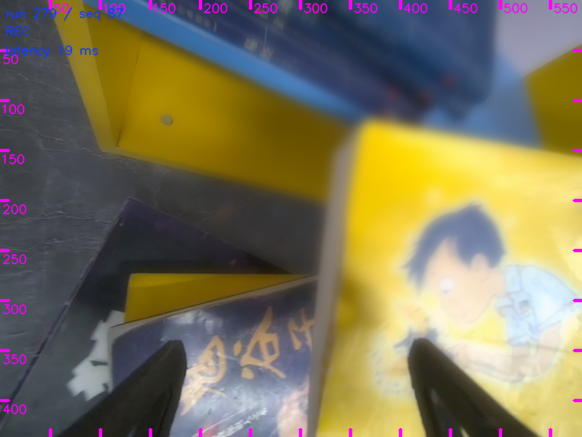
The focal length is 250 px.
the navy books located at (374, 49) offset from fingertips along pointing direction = 69 millimetres
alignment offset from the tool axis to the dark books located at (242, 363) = 31 millimetres to the left, 64 millimetres down
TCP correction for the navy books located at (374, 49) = 39 millimetres to the right, 100 millimetres up
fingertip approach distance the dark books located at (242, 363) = 41 millimetres
